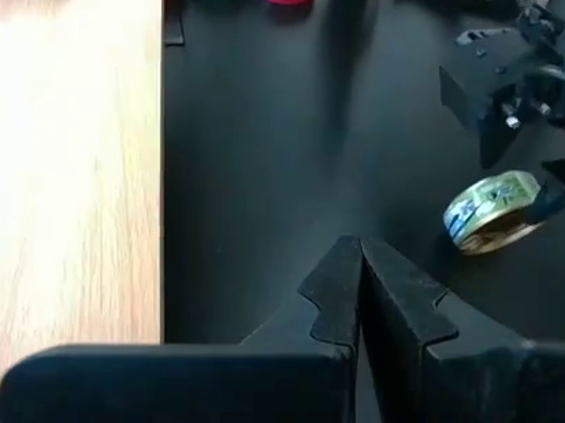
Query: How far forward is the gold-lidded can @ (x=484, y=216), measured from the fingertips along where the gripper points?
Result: 21.8 cm
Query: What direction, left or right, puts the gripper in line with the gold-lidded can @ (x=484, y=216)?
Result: right
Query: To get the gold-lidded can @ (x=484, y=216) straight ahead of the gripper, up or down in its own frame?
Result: down
